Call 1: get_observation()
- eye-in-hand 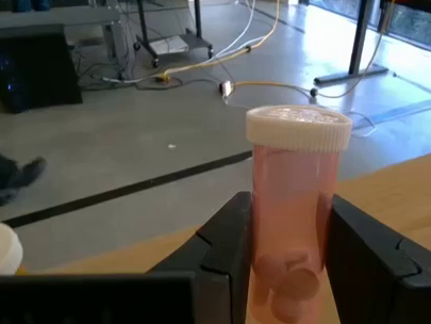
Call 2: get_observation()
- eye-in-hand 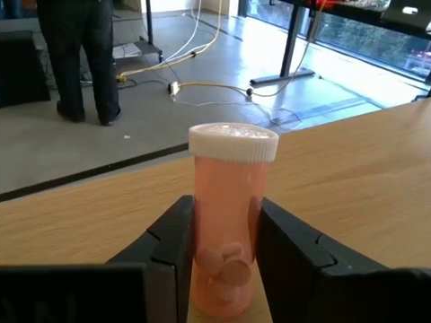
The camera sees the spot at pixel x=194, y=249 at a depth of nine centimetres.
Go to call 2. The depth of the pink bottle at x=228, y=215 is nine centimetres.
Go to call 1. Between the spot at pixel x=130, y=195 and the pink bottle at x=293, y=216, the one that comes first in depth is the pink bottle at x=293, y=216.
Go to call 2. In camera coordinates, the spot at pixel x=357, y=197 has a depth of seventeen centimetres.
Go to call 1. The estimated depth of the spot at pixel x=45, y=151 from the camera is two hundred seven centimetres.
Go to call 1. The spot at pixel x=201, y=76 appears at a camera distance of two hundred seventy-six centimetres.
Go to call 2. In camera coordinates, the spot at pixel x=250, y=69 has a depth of two hundred eighty-two centimetres.
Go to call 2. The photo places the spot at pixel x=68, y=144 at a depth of one hundred eighty-four centimetres.
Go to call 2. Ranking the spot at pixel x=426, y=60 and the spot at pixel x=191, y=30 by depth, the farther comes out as the spot at pixel x=191, y=30.
